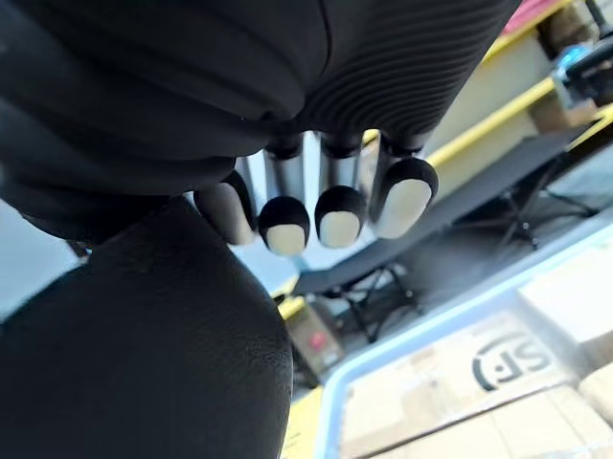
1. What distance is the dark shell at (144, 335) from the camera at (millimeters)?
62 mm, roughly.
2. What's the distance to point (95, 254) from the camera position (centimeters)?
The camera is 6 cm from point (95, 254).
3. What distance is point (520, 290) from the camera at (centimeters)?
Close to 40 cm.
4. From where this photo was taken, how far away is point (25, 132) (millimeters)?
49 mm or so.
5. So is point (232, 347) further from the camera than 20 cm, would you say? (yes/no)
no
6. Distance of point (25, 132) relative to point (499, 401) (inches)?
Approximately 15 in.
